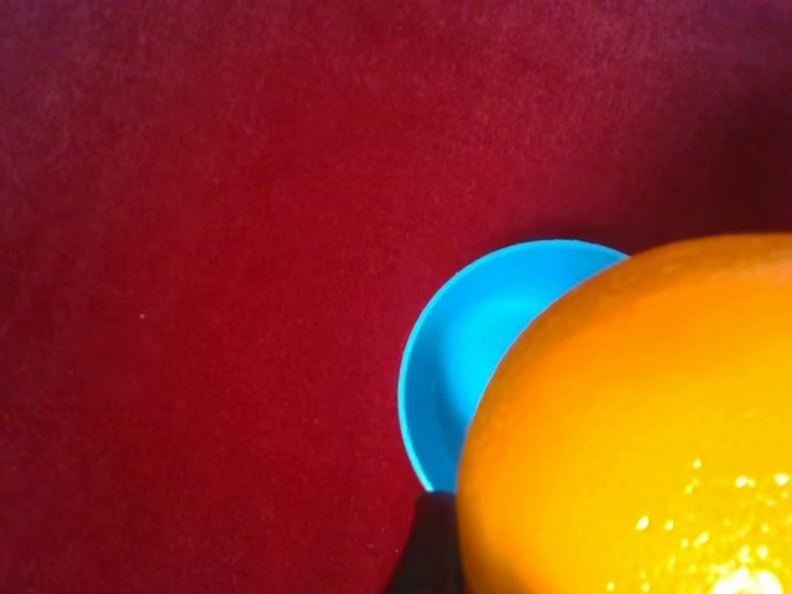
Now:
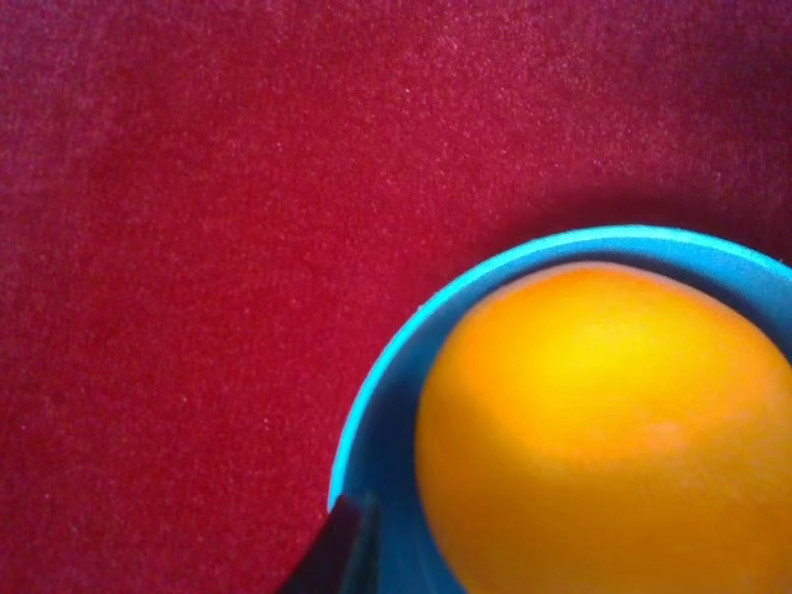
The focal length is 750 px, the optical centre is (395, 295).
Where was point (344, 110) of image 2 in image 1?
[404, 132]
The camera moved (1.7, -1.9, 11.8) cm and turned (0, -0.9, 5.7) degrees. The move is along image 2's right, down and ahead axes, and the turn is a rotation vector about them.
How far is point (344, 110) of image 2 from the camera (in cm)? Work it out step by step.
Match in image 1: (404, 132)
Lens distortion: small
Corrected for the turn = (404, 132) rotated by (0, 0.9, -5.7) degrees = (400, 131)
Parallax in x = 400 - 344 = 56 px
Pixels from centre = 400 - 395 = 5 px
Depth = (focal length * move right - pixels from centre * move ahead) / parallax = (750 * 1.7 - 5 * 11.8) / 56 = (1275 - 59) / 56 = 1216 / 56 = 21.7 cm
